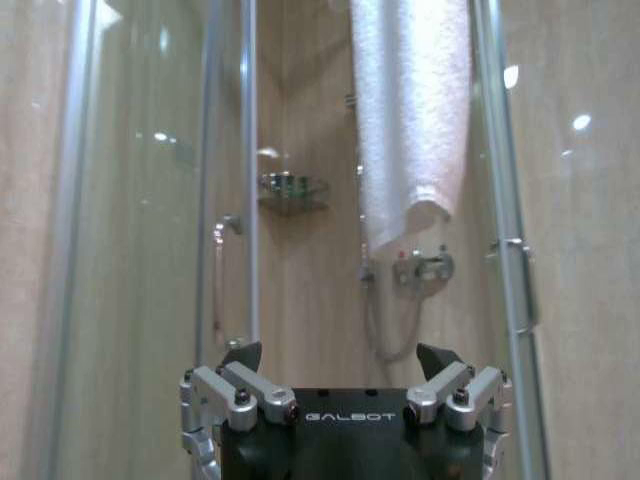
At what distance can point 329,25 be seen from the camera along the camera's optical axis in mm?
1419

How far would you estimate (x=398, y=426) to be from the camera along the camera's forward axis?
0.119 m

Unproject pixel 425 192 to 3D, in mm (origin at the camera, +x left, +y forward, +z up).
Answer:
(-102, 325, 39)

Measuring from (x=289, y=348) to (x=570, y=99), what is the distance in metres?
1.149

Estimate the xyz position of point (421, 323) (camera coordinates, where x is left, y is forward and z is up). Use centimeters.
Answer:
(-33.8, 111.6, -20.4)

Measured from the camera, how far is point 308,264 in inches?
52.35

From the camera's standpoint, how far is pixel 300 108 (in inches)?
57.57

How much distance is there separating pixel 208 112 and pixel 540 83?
3.450 ft

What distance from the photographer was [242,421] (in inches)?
4.61

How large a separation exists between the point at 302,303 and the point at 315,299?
0.196 ft

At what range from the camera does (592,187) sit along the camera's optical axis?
934 millimetres

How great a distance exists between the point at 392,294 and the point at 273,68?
920 millimetres

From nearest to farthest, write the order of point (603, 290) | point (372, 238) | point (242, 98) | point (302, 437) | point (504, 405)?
point (302, 437) → point (504, 405) → point (372, 238) → point (242, 98) → point (603, 290)

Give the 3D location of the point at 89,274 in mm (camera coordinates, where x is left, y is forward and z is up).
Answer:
(440, 606, -43)

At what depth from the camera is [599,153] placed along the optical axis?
0.936 meters

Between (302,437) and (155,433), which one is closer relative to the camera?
(302,437)

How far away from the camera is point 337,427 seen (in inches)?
4.64

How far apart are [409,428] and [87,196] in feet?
2.443

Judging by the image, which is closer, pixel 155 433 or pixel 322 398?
pixel 322 398

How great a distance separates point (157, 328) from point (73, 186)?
0.342 m

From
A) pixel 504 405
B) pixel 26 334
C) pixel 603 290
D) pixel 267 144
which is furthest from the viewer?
pixel 267 144

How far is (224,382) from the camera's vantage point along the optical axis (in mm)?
138

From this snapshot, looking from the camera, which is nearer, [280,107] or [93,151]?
[93,151]
